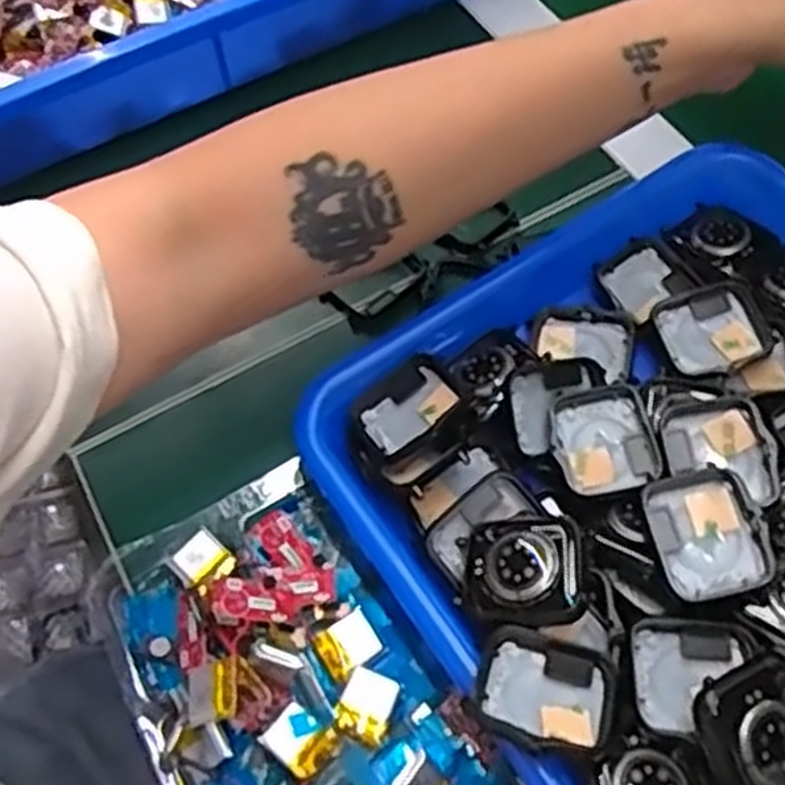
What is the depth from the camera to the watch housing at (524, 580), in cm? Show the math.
Edge pixels: (463, 573), (584, 573)
Physical size parallel to the image plane ≈ 4.0 cm
Apparent size = 584 - 463 = 121 px
Focal length ≈ 940 px
Distance = focal length * physical size / apparent size = 940 * 4.0 / 121 = 31.1 cm
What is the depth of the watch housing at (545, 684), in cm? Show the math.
Edge pixels: (476, 691), (614, 691)
Physical size parallel to the image plane ≈ 4.3 cm
Apparent size = 614 - 476 = 138 px
Distance = focal length * physical size / apparent size = 940 * 4.3 / 138 = 29.3 cm
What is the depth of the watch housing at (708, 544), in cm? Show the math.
Edge pixels: (691, 472), (728, 598)
Physical size parallel to the image plane ≈ 4.4 cm
Apparent size = sqrt((728 - 691)^2 + (598 - 472)^2) = 131 px
Distance = focal length * physical size / apparent size = 940 * 4.4 / 131 = 31.6 cm
